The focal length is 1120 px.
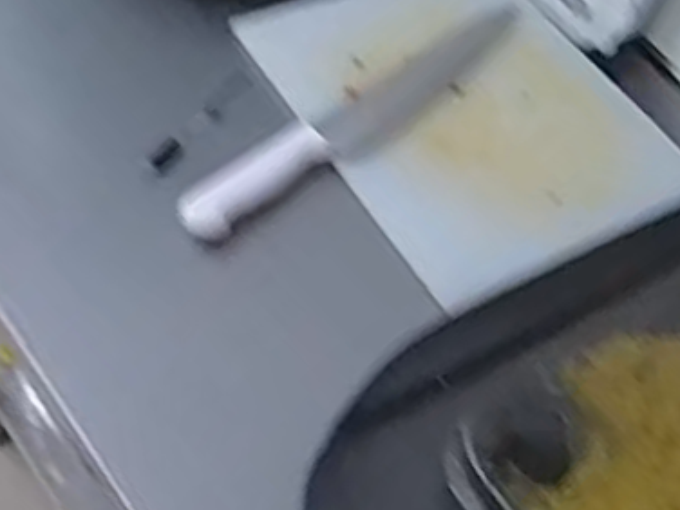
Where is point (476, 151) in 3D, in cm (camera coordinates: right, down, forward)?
(10.8, -8.2, 88.4)

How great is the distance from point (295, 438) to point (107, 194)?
239 millimetres

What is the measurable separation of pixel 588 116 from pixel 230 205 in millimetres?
294

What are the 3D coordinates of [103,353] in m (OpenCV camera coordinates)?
(-0.154, 0.065, 0.764)

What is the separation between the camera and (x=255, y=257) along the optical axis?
0.823 m

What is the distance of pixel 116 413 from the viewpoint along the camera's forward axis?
737 mm

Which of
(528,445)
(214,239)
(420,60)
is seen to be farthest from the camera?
(420,60)

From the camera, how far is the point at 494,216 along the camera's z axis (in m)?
0.842

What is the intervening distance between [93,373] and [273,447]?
0.127 m

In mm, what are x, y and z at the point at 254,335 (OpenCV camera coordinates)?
(-59, 56, 793)

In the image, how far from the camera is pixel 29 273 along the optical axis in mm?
803

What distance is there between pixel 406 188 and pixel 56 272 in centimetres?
25.8

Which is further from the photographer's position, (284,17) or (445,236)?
(284,17)

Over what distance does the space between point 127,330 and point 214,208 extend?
4.30 inches

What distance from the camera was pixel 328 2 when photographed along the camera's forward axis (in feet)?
3.255

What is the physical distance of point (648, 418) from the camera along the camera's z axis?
0.677m

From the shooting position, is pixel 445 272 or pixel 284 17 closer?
pixel 445 272

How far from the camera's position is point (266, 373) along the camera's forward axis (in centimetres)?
77.5

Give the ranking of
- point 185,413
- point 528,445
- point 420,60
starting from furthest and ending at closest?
point 420,60 > point 185,413 > point 528,445

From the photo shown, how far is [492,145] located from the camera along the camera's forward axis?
884 mm

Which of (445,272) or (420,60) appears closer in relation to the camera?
(445,272)

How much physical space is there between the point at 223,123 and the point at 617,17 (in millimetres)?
347

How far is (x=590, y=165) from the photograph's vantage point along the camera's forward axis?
859 millimetres
